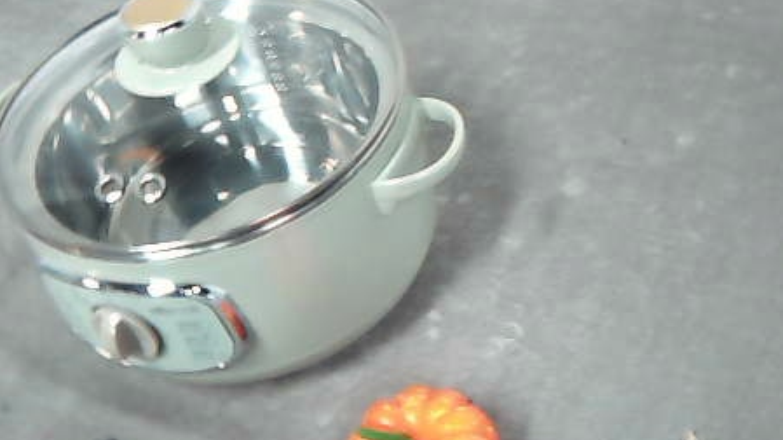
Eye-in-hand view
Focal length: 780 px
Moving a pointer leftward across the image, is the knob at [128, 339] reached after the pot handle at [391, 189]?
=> yes
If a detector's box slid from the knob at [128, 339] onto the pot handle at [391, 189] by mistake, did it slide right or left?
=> right
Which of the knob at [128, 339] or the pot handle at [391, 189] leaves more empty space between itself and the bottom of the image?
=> the pot handle
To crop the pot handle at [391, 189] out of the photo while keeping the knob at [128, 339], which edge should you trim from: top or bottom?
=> top
